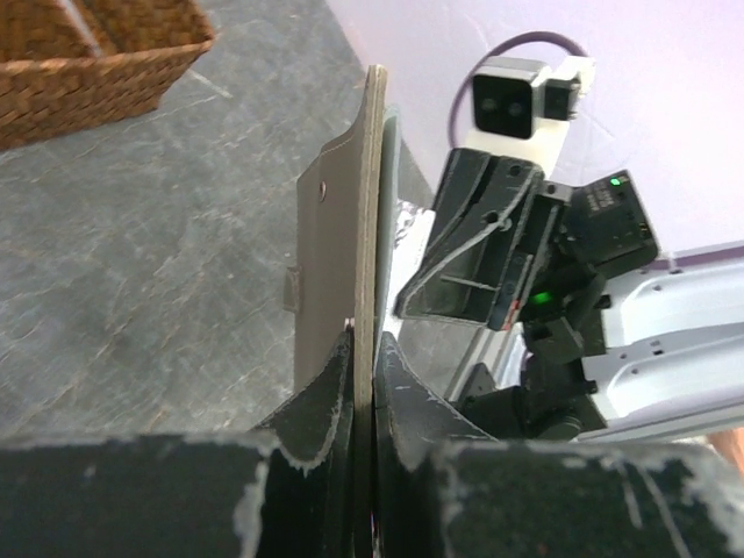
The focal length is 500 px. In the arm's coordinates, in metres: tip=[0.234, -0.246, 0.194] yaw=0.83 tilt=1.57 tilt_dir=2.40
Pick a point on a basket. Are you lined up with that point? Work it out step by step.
Basket: at (79, 63)
Where the gripper would land if lowered straight down: (86, 479)
Offset right in the image: about -0.098 m
Offset up in the image: about 0.154 m
Image right, in the arm's axes = (cos(yaw), sin(yaw)) = (cos(0.83), sin(0.83)) = (0.675, 0.738)
Image up, in the arm's axes = (-sin(yaw), cos(yaw)) = (-0.738, 0.675)
Move = offset right * image right + offset up * image up = -0.098 * (0.675, 0.738) + 0.154 * (-0.738, 0.675) = (-0.180, 0.032) m
Goal = tip + move = (0.234, -0.246) + (-0.180, 0.032) = (0.054, -0.214) m
Length of the move = sqrt((-0.180)^2 + 0.032^2) = 0.183 m
Lined up (within 0.02 m)? 0.183 >= 0.02, so no
